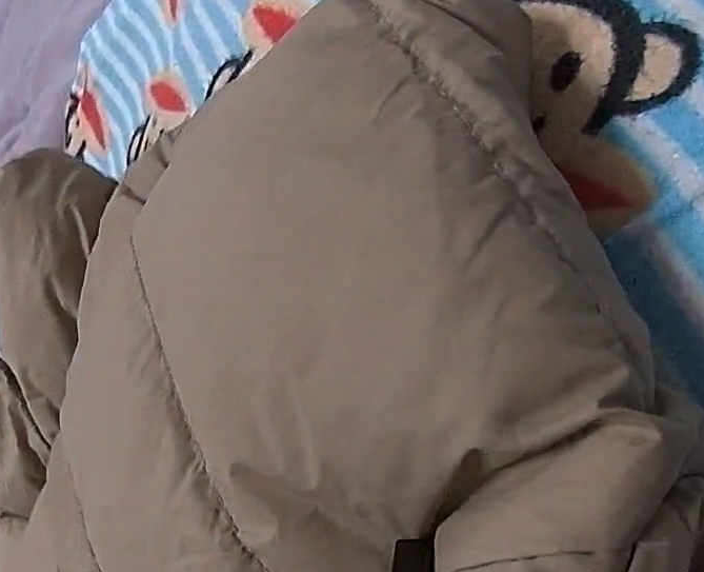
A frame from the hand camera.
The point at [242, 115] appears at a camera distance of 16 centimetres.
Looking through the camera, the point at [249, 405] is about 13 centimetres away.
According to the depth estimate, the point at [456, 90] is 12 centimetres from the camera.
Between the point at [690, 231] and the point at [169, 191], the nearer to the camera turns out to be the point at [690, 231].
